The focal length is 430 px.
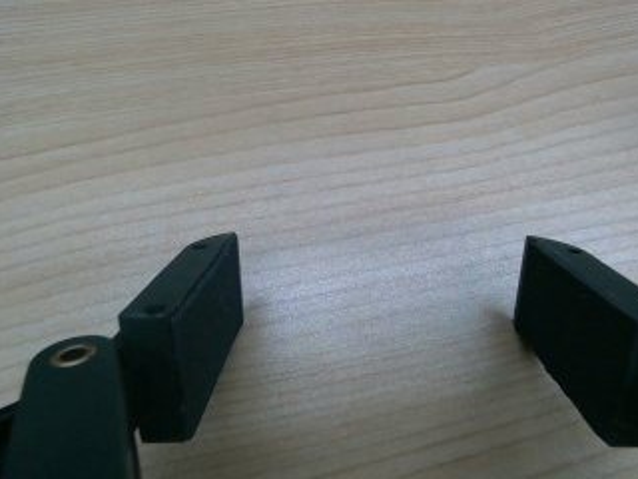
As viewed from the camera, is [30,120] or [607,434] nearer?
[607,434]

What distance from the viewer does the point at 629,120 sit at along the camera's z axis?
136 mm

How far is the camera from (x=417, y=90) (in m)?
0.14

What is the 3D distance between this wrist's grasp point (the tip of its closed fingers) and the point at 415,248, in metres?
0.01

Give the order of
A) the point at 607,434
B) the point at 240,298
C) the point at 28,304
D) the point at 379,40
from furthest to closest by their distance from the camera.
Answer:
the point at 379,40 → the point at 28,304 → the point at 240,298 → the point at 607,434

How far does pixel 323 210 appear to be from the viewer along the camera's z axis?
0.12 m

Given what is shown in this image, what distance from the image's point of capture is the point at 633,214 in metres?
0.12

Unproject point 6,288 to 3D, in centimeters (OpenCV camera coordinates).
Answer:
(-8.1, 1.3, 11.5)

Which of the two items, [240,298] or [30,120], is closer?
[240,298]

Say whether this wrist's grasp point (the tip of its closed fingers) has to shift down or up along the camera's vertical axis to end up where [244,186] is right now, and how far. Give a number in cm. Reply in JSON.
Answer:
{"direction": "up", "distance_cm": 2.2}

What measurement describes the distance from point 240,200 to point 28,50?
0.11 m

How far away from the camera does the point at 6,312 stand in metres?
0.11

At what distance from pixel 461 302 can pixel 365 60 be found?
9.3 cm

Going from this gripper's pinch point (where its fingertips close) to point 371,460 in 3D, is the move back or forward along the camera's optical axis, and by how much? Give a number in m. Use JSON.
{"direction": "back", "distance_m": 0.019}

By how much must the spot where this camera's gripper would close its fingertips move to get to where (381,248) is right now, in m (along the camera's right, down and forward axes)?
(0.002, -0.004, 0.005)

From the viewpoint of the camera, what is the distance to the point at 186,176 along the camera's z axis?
13.1cm

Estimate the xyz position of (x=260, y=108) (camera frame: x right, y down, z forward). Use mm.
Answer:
(-19, -43, 143)

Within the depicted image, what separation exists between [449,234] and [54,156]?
121mm

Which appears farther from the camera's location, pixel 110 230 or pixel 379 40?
pixel 379 40

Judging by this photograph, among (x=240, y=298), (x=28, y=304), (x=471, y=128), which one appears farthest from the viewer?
(x=471, y=128)

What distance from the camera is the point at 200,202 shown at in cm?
12.6

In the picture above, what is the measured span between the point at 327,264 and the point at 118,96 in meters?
0.09

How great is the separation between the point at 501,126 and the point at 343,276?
0.240ft

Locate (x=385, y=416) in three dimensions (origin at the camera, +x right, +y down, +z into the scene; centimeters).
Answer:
(1.5, 4.0, 9.7)

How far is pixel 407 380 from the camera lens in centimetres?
10.0

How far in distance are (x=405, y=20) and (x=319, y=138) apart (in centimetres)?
6.7

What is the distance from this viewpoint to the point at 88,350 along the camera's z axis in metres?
0.06
